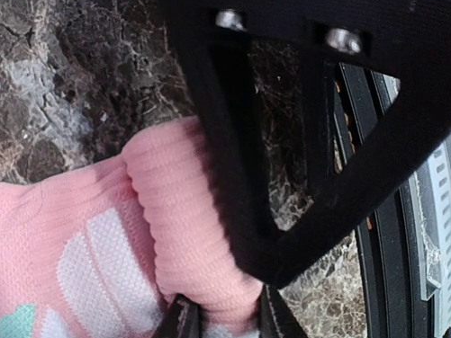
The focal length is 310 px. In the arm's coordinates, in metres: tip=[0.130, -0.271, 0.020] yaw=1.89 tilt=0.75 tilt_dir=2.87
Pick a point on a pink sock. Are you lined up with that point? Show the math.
Pink sock: pixel (47, 262)
Spot straight below the gripper: (228, 300)
Gap right in the image: about -0.056 m
Gap up in the image: about 0.014 m
Image right, in the arm's axes = (cos(yaw), sin(yaw)) = (cos(1.89), sin(1.89)) = (-0.314, 0.949)
Image up, in the arm's axes = (-sin(yaw), cos(yaw)) = (-0.949, -0.314)
Move = gap right * image right + gap up * image up = -0.056 * (-0.314, 0.949) + 0.014 * (-0.949, -0.314) = (0.004, -0.058) m
Goal = tip + move = (0.130, -0.271) + (0.004, -0.058) = (0.134, -0.329) m
Distance to move = sqrt(0.004^2 + (-0.058)^2) = 0.058 m
Lined up (within 0.02 m)? 0.058 >= 0.02, so no
